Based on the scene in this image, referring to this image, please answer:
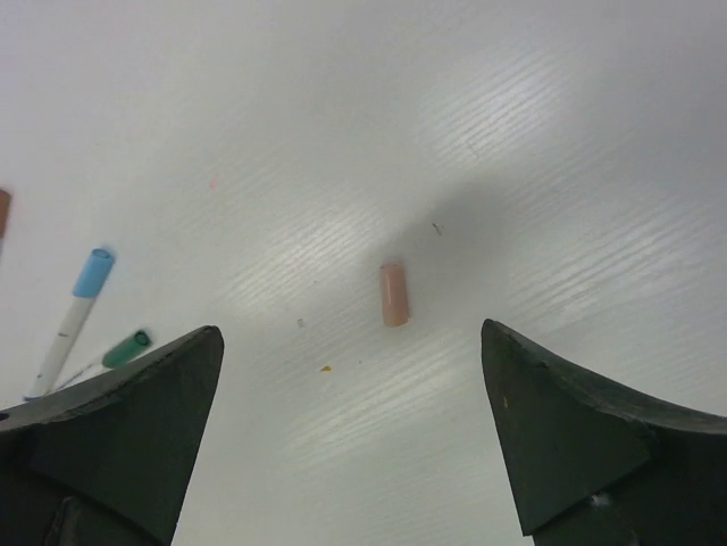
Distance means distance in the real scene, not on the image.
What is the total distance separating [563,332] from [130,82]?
0.27m

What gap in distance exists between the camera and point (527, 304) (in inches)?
8.77

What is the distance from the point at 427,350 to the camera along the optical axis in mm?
238

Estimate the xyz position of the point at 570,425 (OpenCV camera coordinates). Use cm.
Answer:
(3.9, 2.9, 8.5)

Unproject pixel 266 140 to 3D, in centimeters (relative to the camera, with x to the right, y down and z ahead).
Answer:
(-5.2, -7.1, 23.5)

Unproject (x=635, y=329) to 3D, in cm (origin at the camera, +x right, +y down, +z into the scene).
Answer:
(13.0, 2.6, 21.4)

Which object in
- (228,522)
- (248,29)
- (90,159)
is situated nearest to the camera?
(248,29)

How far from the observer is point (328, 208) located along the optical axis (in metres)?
0.23

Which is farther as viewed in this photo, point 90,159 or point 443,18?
point 90,159

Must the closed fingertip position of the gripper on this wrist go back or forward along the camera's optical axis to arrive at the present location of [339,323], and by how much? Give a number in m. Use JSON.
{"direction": "forward", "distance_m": 0.097}

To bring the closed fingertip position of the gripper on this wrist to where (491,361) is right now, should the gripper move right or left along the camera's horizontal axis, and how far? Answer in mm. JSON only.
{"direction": "right", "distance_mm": 44}

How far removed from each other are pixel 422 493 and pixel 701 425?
21.5 cm

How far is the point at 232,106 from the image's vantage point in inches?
9.28

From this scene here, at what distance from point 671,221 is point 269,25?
0.705ft

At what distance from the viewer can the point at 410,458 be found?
252 mm

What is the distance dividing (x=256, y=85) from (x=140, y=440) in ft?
0.63

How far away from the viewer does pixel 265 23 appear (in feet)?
0.73

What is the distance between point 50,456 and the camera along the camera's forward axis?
0.225 ft

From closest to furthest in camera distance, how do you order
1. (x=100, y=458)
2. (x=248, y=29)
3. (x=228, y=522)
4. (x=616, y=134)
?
(x=100, y=458) → (x=616, y=134) → (x=248, y=29) → (x=228, y=522)

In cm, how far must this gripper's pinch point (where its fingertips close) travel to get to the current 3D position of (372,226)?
9.5

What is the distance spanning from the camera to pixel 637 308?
213mm

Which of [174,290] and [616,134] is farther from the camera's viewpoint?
[174,290]

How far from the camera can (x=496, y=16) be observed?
7.98 inches

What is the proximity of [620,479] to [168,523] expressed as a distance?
0.330 feet

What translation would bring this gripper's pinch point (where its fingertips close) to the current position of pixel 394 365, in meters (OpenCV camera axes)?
(0.021, 0.029, 0.094)

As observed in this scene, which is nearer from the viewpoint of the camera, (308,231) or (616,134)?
(616,134)

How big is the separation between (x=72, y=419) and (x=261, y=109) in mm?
193
